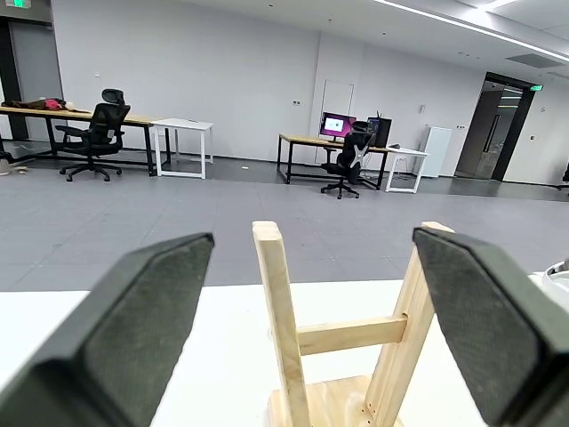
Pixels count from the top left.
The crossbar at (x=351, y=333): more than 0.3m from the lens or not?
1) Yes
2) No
2)
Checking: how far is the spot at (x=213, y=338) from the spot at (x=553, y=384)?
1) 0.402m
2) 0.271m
1)
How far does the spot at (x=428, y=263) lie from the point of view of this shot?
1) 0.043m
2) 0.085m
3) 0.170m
2)
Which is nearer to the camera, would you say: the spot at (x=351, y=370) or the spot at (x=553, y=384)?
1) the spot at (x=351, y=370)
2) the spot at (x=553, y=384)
2)
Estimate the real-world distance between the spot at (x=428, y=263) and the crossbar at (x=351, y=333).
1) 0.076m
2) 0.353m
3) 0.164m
3)
